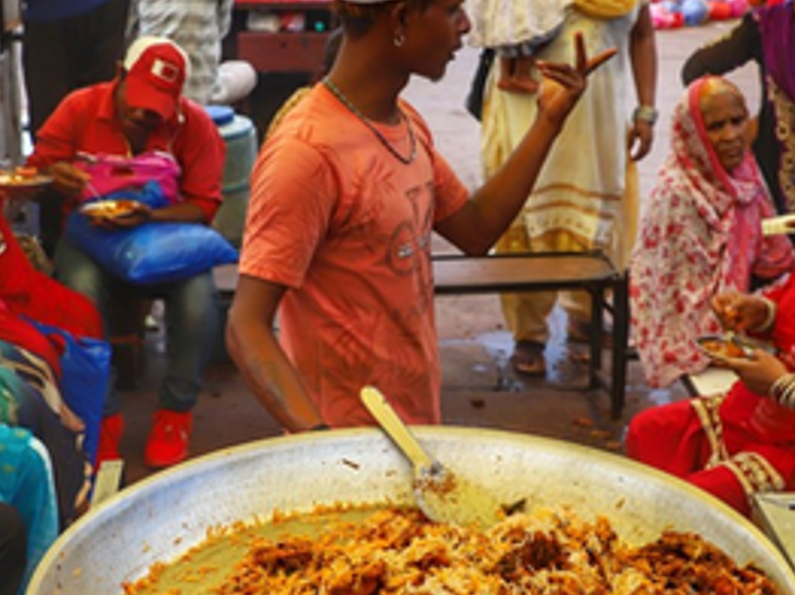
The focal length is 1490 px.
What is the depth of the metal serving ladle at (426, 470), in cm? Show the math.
Opposite edges: (360, 390), (497, 519)
True size ≈ 26.2 cm
Apparent size = √((497 - 360)² + (519 - 390)²) = 188 px
Depth = focal length × true size / apparent size = 1490 × 26.2 / 188 = 207.6 cm
